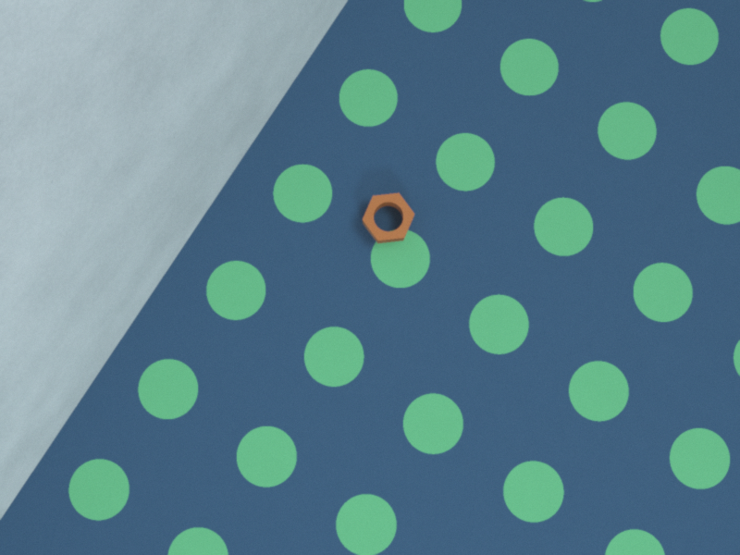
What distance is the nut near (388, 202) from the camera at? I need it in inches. About 11.7 in
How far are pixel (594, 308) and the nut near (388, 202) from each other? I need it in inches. About 2.6 in
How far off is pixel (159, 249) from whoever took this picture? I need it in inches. About 11.0 in
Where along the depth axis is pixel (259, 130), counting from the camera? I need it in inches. About 12.0 in
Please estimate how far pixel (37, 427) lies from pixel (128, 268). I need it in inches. About 2.0 in
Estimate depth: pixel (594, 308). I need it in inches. About 11.8 in
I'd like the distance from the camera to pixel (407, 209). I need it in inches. About 11.7 in
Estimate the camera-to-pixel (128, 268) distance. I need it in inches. About 10.3 in
